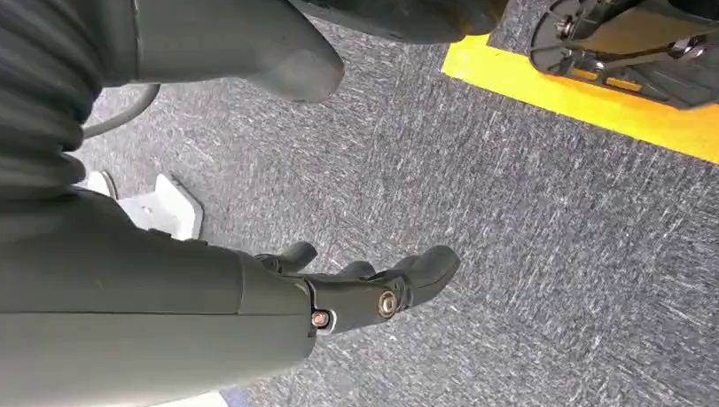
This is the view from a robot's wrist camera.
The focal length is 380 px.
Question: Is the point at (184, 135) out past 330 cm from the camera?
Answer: no

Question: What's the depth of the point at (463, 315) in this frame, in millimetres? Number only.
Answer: 701

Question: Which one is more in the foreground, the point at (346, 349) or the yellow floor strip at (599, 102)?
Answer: yellow floor strip at (599, 102)

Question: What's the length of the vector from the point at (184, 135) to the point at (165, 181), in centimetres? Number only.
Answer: 18.9

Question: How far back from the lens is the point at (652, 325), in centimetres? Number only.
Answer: 51.3

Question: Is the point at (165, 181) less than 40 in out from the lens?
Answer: no

